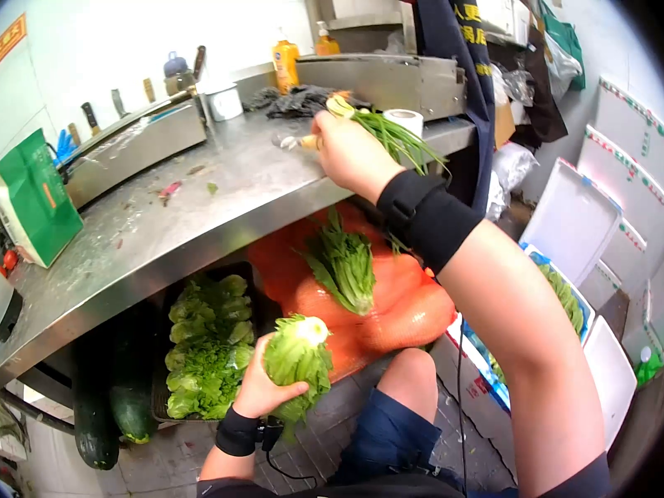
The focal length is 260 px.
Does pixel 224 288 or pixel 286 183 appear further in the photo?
pixel 224 288

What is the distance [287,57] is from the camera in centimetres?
66.2

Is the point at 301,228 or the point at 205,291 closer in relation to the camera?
the point at 301,228

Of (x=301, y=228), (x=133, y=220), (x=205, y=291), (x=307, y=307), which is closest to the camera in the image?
(x=133, y=220)

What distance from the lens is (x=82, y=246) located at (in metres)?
0.298

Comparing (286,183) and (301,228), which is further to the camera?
(301,228)

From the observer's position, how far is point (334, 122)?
0.283 m

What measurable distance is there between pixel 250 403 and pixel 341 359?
1.115 feet

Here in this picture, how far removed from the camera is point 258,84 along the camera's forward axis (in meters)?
0.702

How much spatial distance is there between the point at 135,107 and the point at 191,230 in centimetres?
80.0

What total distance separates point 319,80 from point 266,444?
2.847 feet

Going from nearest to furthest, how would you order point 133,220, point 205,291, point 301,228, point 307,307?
point 133,220 < point 307,307 < point 301,228 < point 205,291

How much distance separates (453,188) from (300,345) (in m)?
0.622

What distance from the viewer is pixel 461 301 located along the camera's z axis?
199mm

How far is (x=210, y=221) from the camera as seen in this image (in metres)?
0.290

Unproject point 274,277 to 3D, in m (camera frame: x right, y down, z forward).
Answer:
(-0.181, 0.092, 0.795)

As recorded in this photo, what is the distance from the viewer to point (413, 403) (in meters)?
0.422

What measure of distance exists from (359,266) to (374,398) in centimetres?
29.6

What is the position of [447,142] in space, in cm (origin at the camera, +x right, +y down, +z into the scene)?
(23.6, -21.2, 44.4)

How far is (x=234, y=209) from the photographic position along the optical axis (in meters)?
0.305

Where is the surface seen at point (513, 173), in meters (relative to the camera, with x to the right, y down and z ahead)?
(0.782, -0.313, 0.850)

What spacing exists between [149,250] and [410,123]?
44.6cm

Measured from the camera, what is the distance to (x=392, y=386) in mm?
452
